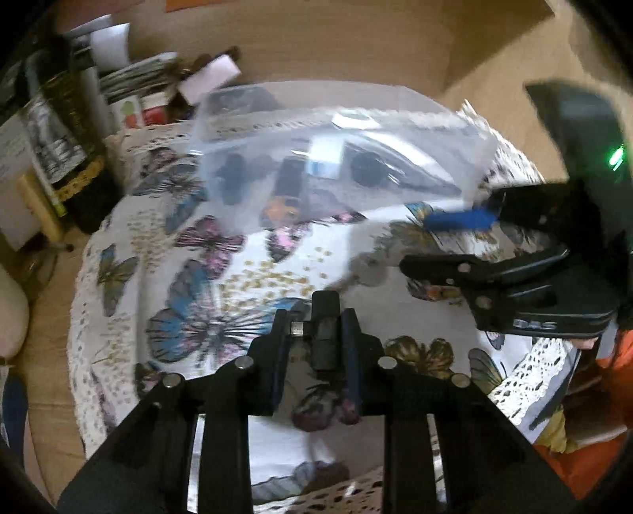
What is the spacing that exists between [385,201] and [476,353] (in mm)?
136

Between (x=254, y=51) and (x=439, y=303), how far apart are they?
386 mm

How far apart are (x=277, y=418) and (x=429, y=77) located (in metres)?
0.579

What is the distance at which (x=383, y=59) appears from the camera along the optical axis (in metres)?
0.316

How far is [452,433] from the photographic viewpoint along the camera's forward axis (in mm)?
49

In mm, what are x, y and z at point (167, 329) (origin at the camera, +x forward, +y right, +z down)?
(119, -87, 44)

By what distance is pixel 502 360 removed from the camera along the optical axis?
0.116m

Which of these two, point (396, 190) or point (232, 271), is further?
point (396, 190)

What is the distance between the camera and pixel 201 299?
0.439 ft

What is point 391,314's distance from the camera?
139 mm

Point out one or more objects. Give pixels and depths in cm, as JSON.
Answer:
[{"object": "small black plug-like adapter", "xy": [325, 330], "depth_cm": 11.9}]

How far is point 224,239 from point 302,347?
0.093m

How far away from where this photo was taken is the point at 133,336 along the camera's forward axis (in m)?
0.109

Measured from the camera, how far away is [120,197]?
0.606 feet

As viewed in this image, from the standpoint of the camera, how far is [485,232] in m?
0.192

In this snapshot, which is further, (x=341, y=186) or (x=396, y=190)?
(x=396, y=190)

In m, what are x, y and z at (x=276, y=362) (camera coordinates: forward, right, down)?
(0.082, -0.014, 0.039)

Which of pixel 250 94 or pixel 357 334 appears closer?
pixel 357 334
